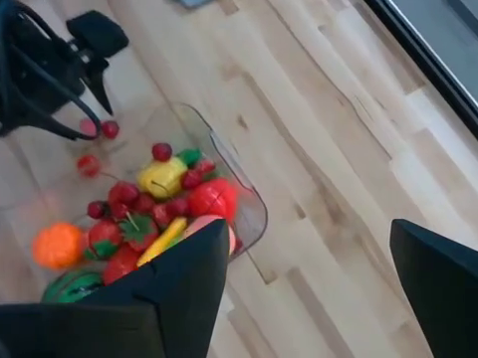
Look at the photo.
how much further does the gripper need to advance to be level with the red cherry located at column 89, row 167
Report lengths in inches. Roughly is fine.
The red cherry located at column 89, row 167 is 11 inches ahead.
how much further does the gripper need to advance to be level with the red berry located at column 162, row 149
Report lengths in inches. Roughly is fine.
The red berry located at column 162, row 149 is 10 inches ahead.
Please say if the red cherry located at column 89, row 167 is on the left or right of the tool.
From what I can see, left.
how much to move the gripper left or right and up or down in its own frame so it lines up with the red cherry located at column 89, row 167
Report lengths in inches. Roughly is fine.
Move 10 inches to the left and 3 inches down.
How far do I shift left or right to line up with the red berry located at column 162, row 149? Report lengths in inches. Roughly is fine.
6 inches to the left, more or less.
